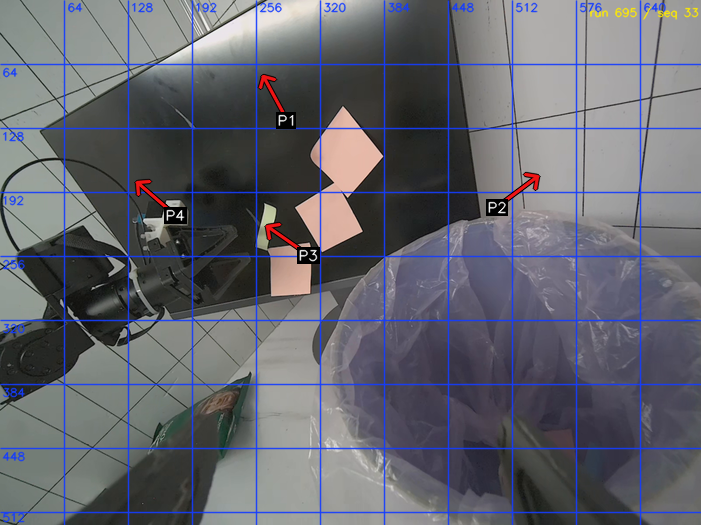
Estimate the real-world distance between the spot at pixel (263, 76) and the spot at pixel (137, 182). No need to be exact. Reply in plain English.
The spot at pixel (263, 76) and the spot at pixel (137, 182) are 11 inches apart.
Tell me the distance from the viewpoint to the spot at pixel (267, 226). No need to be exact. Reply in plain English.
The range from the camera to the spot at pixel (267, 226) is 19 inches.
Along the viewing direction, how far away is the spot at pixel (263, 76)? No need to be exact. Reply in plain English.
The image puts the spot at pixel (263, 76) at a depth of 14 inches.
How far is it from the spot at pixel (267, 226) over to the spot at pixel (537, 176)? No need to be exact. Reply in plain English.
Going straight from the spot at pixel (267, 226) to the spot at pixel (537, 176) covers 17 inches.
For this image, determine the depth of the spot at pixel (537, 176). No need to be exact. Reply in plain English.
The spot at pixel (537, 176) sits 17 inches from the camera.
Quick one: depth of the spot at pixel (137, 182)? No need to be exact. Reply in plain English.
The distance between the lens and the spot at pixel (137, 182) is 19 inches.
